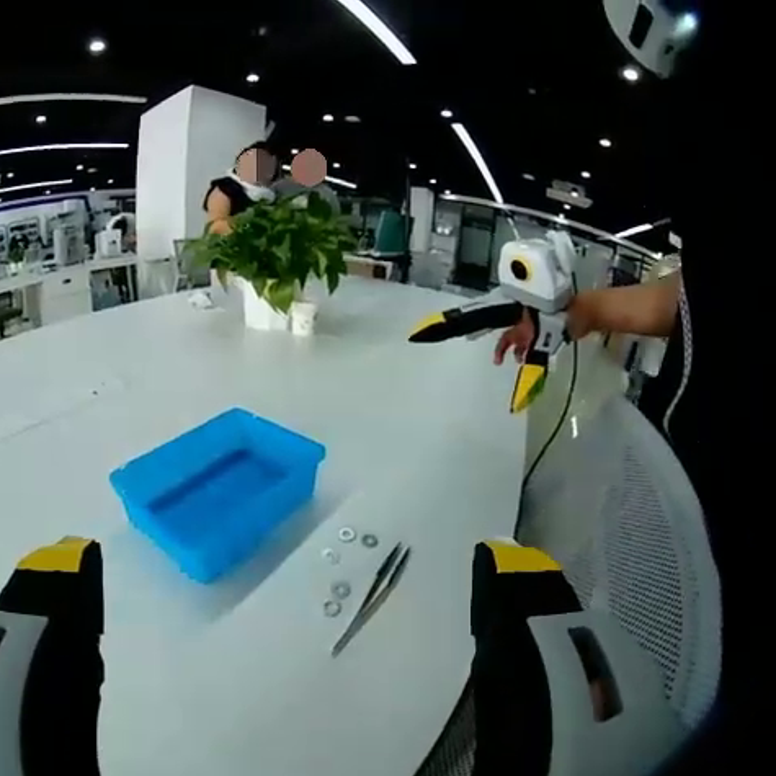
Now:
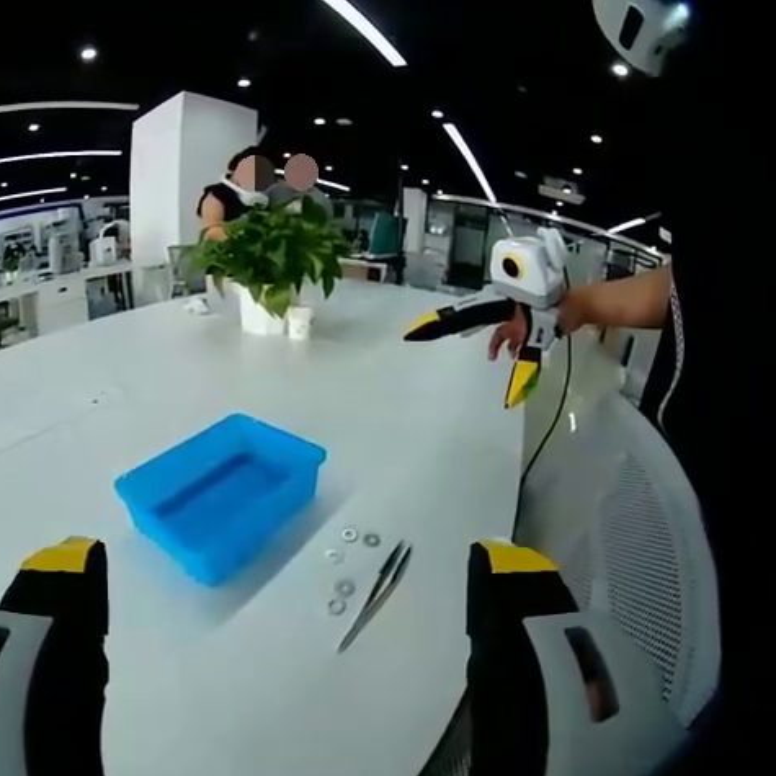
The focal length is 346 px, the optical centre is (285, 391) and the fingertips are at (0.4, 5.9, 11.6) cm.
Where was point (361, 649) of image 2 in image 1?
[357, 652]
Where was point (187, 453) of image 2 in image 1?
[184, 447]
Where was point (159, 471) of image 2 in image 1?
[155, 465]
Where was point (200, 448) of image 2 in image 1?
[197, 443]
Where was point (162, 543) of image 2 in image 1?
[157, 539]
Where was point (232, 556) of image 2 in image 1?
[228, 553]
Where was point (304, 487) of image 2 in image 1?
[302, 485]
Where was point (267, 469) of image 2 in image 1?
[265, 466]
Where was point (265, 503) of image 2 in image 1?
[262, 501]
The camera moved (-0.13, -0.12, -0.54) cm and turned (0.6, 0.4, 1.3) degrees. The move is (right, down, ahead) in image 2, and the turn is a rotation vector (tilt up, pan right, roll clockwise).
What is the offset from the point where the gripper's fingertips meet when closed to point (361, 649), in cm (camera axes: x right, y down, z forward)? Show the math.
Match in image 1: (357, 652)
Lens distortion: too large to triangulate
Estimated depth ≈ 18.9 cm
Right of the camera ≈ 5.3 cm
Down from the camera ≈ 18.2 cm
Offset = (right, down, depth) - fingertips = (5.3, 18.2, 18.9) - (0.4, 5.9, 11.6) = (4.9, 12.3, 7.3) cm
Between the fingers? no
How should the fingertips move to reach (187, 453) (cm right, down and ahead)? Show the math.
Match in image 1: (184, 447)
Lens distortion: small
Without the rotation = (184, 447) rotated by (-0.6, -0.4, -1.3) degrees = (183, 453)
Disparity in x = 183 - 187 = -4 px, too small to triangulate
Estimated depth ≈ 33.1 cm
Right of the camera ≈ -9.8 cm
Down from the camera ≈ 6.1 cm
Offset = (right, down, depth) - fingertips = (-9.8, 6.1, 33.1) - (0.4, 5.9, 11.6) = (-10.2, 0.2, 21.5) cm
Between the fingers? no
